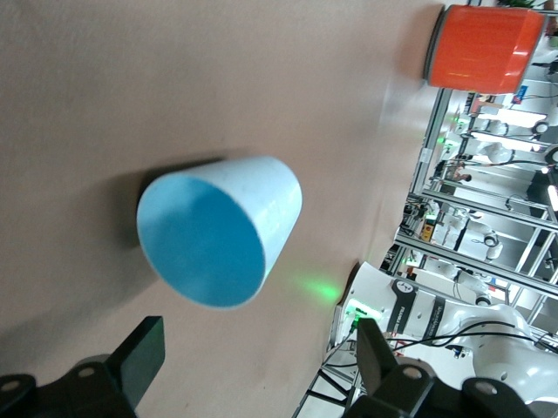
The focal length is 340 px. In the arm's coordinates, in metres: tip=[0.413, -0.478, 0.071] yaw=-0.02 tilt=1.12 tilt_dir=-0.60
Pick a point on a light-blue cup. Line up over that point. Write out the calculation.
Light-blue cup: pixel (215, 222)
Where the gripper would land: (194, 306)
Offset right in the picture ≈ 0.021 m
Offset up in the picture ≈ 0.044 m
Picture right, in the arm's axes = (cos(yaw), sin(yaw)) = (cos(-0.02), sin(-0.02)) = (1.000, -0.020)
Picture up, in the arm's axes = (-sin(yaw), cos(yaw)) = (0.020, 1.000)
Move = offset right × picture right + offset up × picture up = 0.021 × (1.000, -0.020) + 0.044 × (0.020, 1.000) = (0.022, 0.044) m
Goal = tip + move = (0.413, -0.478) + (0.022, 0.044) = (0.435, -0.434) m
Length of the move = √(0.022² + 0.044²) = 0.049 m
Lined up to begin with (within 0.02 m)? 0.049 ≥ 0.02, so no
